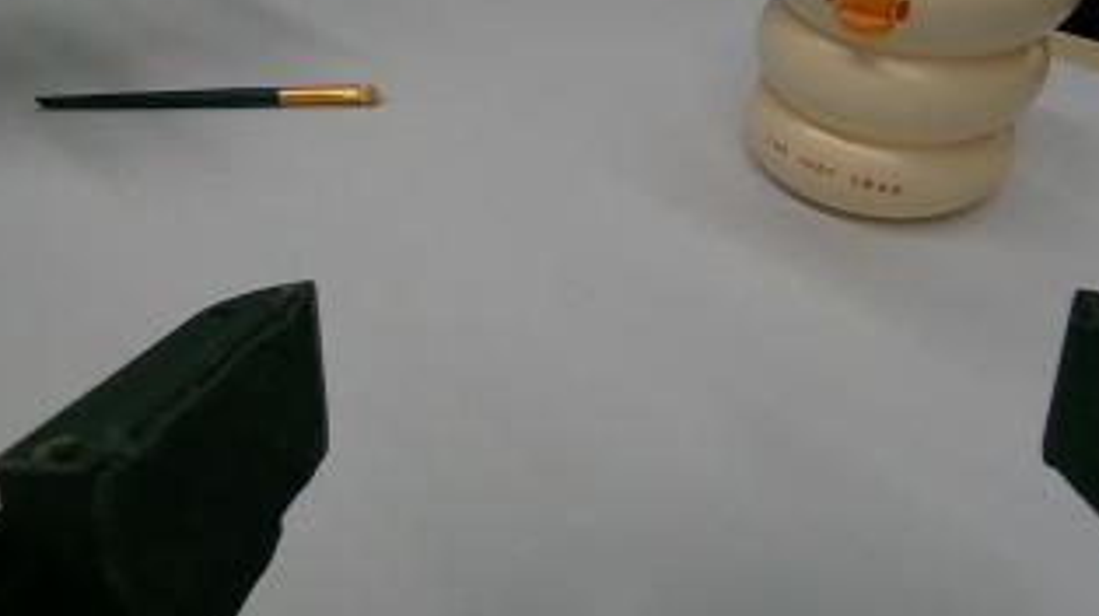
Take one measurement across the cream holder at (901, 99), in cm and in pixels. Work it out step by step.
Physical size ≈ 9.2 cm
Edges: (760, 59), (1034, 99)
Size in the image = √((1034 - 760)² + (99 - 59)²) = 277 px
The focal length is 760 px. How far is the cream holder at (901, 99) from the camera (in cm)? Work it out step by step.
Depth = focal length × physical size / size in the image = 760 × 9.2 / 277 = 25.2 cm
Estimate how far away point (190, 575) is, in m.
0.063
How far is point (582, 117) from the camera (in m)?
0.337
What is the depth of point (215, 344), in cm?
7.0
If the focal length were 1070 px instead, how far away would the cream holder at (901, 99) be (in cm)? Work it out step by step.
Depth = focal length × physical size / size in the image = 1070 × 9.2 / 277 = 35.5 cm
